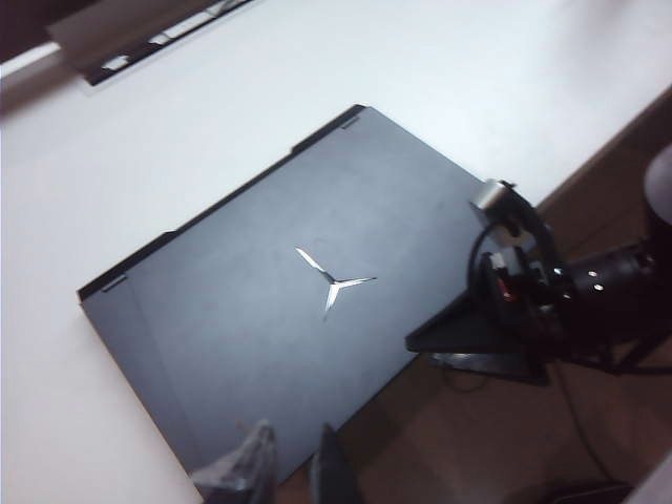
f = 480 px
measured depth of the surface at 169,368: 38.8 cm.
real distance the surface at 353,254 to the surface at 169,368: 18.2 cm.
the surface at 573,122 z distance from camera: 52.8 cm.
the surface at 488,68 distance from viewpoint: 59.5 cm.
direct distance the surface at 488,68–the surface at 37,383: 59.2 cm.
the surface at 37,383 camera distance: 42.2 cm.
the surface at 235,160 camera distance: 55.5 cm.
